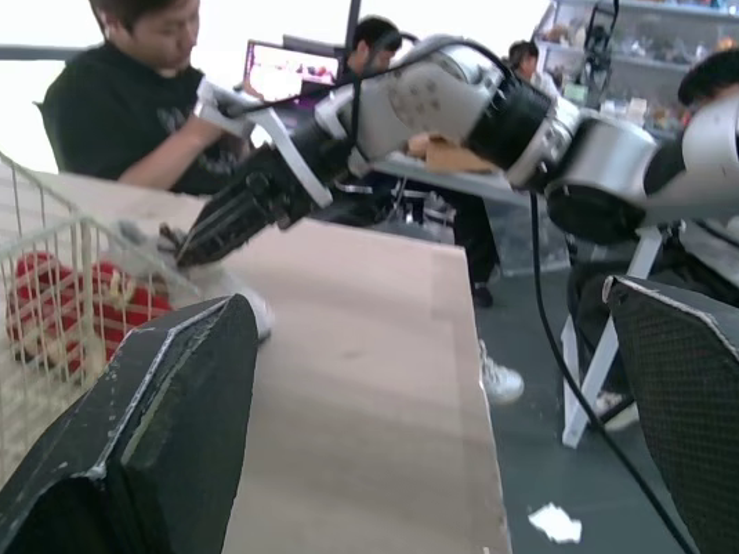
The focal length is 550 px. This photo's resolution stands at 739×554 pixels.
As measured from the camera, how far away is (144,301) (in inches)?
14.32

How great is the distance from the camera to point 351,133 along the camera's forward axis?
1.239 ft

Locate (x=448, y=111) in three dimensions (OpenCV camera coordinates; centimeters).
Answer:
(5.1, -10.7, 35.1)

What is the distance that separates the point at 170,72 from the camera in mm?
1064

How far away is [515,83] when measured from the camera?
1.136ft

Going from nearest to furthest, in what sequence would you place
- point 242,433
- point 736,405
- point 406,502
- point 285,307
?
1. point 736,405
2. point 242,433
3. point 406,502
4. point 285,307

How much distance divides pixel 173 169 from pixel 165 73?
0.196 m

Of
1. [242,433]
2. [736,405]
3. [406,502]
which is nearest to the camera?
[736,405]

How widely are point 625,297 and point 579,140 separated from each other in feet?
0.947

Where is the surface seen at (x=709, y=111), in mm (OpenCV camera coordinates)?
(196, -96, 309)

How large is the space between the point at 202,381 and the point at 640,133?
0.352 meters

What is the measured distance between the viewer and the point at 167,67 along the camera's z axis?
104.8 centimetres

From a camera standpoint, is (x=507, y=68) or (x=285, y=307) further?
(x=285, y=307)

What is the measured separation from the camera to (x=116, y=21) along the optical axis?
38.18 inches

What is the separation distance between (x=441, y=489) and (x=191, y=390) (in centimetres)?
28.4

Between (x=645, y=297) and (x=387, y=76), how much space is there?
0.306 meters

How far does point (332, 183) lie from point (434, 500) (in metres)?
0.220

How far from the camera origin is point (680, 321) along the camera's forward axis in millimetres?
77

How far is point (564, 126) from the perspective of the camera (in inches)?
13.86

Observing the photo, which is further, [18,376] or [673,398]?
[18,376]

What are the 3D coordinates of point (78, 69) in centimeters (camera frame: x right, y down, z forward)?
(-52.8, -37.6, 98.7)

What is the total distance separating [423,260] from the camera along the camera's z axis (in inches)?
25.70

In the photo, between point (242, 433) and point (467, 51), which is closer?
point (242, 433)
